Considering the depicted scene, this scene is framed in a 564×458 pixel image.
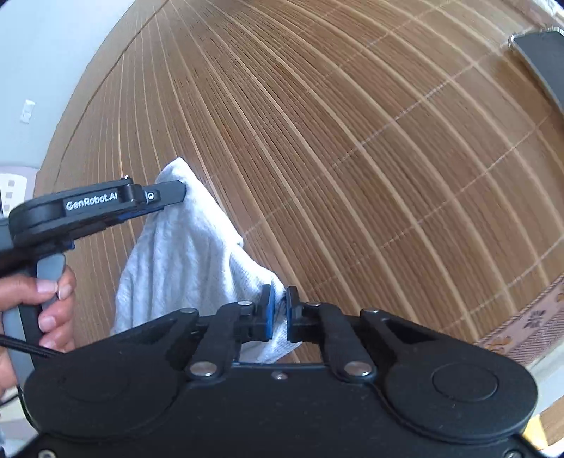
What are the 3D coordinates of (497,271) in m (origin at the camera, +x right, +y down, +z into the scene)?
(0.125, 0.021, 0.107)

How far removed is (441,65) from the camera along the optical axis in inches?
5.13

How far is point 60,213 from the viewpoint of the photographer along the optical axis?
10.1 cm

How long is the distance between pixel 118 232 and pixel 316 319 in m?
0.310

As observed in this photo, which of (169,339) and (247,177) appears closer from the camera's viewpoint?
(169,339)

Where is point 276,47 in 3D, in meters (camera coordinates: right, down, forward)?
(0.000, -0.181, 0.206)

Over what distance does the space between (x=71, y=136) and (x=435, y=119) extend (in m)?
1.001

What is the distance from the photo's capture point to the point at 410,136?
0.462ft

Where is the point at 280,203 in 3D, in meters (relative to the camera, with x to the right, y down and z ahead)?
(0.002, -0.022, 0.183)

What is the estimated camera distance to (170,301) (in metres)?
0.209

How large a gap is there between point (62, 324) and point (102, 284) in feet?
0.756

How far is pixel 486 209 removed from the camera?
114 mm

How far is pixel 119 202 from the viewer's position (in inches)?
5.10

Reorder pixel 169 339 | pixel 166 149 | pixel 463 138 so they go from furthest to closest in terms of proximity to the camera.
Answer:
pixel 166 149, pixel 463 138, pixel 169 339

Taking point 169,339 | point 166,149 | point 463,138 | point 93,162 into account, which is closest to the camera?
point 169,339

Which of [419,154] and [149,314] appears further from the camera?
[149,314]

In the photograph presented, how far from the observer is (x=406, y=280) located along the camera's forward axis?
0.134 metres

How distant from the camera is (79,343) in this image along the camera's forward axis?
39.0 centimetres

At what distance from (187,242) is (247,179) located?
69 millimetres

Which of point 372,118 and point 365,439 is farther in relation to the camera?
point 372,118

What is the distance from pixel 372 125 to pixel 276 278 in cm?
12.0

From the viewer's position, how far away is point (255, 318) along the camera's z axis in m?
0.099

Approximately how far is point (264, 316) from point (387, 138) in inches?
5.11
